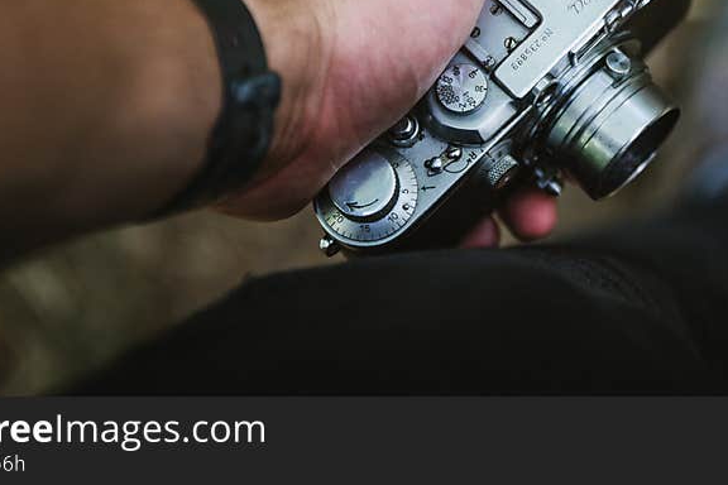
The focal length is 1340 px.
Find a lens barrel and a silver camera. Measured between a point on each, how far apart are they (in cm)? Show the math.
Lens barrel: at (609, 128), depth ≈ 34.7 cm
Silver camera: at (532, 85), depth ≈ 34.4 cm
Difference across the image ≈ 2.3 cm
Depth difference = 34.7 - 34.4 = 0.3 cm
Distance = √(difference across the image² + depth difference²) = √(2.3² + 0.3²) = 2.3 cm
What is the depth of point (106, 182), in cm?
28.9
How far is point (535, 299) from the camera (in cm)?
30.3
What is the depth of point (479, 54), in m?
0.350
